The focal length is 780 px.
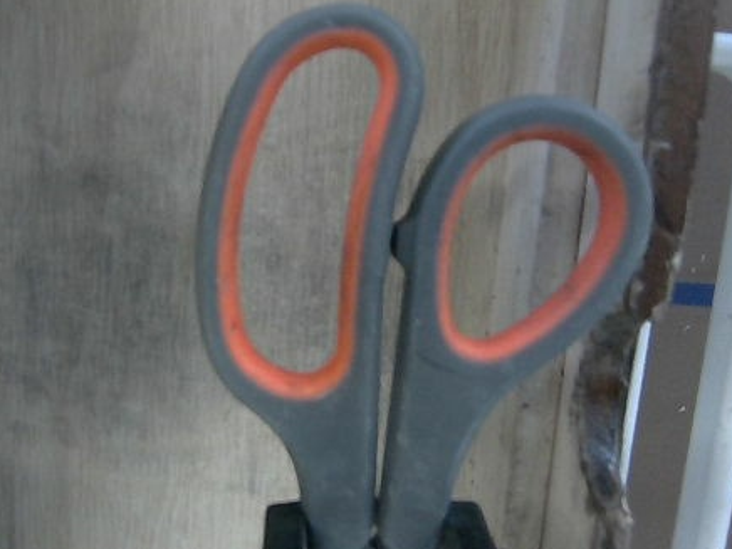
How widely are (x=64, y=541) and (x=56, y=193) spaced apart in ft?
0.34

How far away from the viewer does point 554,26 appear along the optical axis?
0.613ft

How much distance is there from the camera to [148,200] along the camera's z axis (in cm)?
21.3

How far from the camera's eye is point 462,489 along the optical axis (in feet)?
0.72

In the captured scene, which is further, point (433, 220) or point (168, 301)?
point (168, 301)

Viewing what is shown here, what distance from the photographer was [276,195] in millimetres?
215

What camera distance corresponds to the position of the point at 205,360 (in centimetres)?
22.3

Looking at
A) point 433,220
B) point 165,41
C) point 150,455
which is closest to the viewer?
point 433,220

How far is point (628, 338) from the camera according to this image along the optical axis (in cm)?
17.3

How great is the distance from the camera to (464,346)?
14.0 centimetres

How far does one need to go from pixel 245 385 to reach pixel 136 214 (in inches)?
3.68

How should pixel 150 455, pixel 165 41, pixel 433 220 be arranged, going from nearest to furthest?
pixel 433 220 < pixel 165 41 < pixel 150 455

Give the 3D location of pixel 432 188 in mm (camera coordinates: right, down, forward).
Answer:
(11, -15, 137)

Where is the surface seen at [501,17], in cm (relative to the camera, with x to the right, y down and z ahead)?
(3.6, -6.9, 21.1)

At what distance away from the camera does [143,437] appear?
0.23 meters

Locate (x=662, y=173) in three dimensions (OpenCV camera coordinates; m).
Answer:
(0.056, -0.019, 0.152)

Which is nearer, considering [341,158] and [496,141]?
[496,141]

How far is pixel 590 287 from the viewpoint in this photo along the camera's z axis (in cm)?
14.5

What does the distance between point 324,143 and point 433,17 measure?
0.04 metres

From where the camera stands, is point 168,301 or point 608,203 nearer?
point 608,203

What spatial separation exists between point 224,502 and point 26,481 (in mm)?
59

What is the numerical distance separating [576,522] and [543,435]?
0.076ft

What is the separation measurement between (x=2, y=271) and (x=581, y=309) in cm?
15.8
